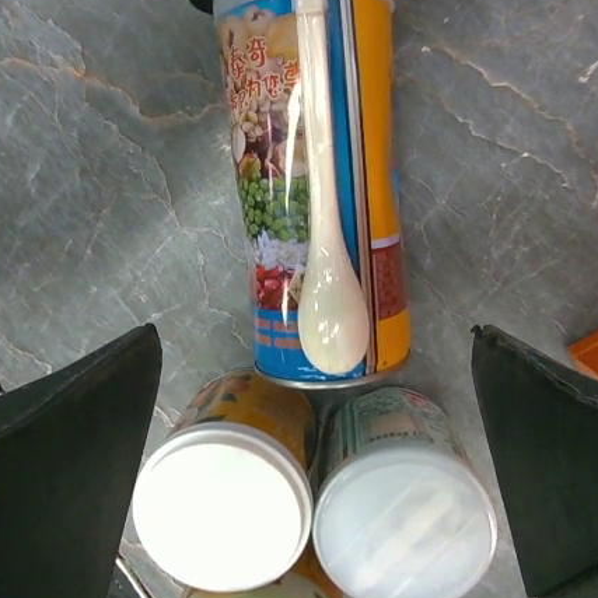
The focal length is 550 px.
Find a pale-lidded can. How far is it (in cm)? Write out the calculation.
Position in the image: (406, 530)
Edges: (315, 546), (469, 466)
Apparent size = sqrt((469 - 315)^2 + (546 - 466)^2) = 174 px
Physical size ≈ 6.4 cm
Depth = focal length * physical size / apparent size = 550 * 6.4 / 174 = 20.2 cm
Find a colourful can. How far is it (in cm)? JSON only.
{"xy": [254, 4], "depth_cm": 17.7}
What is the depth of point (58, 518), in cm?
9.2
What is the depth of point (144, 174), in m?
0.250
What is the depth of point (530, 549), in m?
0.111
